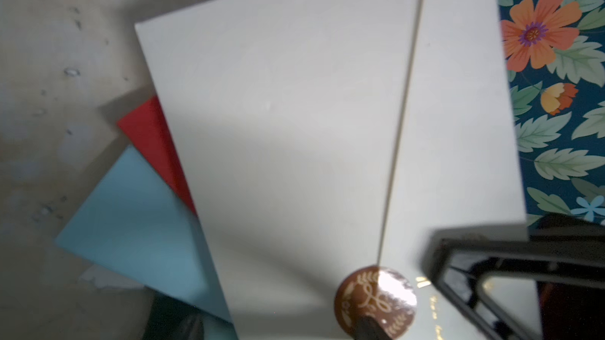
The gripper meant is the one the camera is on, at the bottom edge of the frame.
<question>How far does the hand need to go straight ahead to be even with the orange seal? Tell me briefly.</question>
<answer>0.6 cm along the approach axis.</answer>
<question>Which direction, left or right, aligns the end effector with the red envelope? Tell me briefly.</question>
<answer>Hmm, left.</answer>
<question>Give the up/down error between the gripper's forward axis and the red envelope, measured in the wrist camera view. Tell me briefly.</question>
<answer>Approximately 6.6 cm up.</answer>
<question>Is the orange seal higher or lower than the gripper's aim point in the wrist camera, and by what distance? Tell me briefly.</question>
<answer>Around 1.1 cm up, I think.</answer>
<question>In order to align with the orange seal, should the arm translate left or right? Tell me briefly.</question>
<answer>Right, as far as I can tell.</answer>
